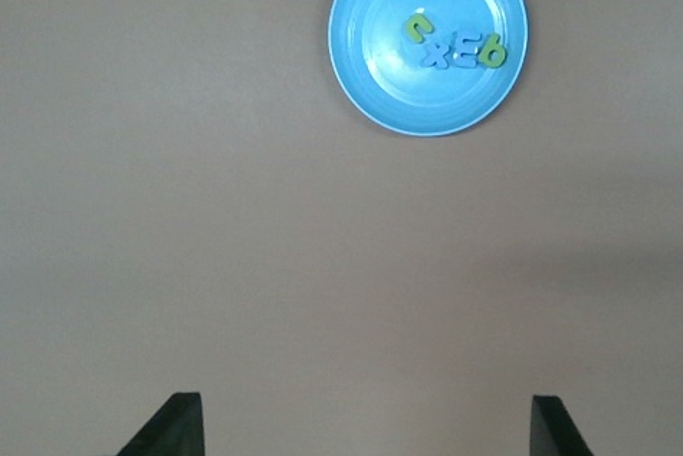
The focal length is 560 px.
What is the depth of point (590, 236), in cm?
60.2
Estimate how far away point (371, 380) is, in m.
0.65
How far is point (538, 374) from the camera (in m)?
0.63
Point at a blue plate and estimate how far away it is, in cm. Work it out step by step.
Pixel: (370, 79)
Edges: (328, 33), (528, 33)
Apparent size = 528 - 328 = 200 px
True size ≈ 20.1 cm
Distance = focal length * true size / apparent size = 560 * 20.1 / 200 = 56.3 cm
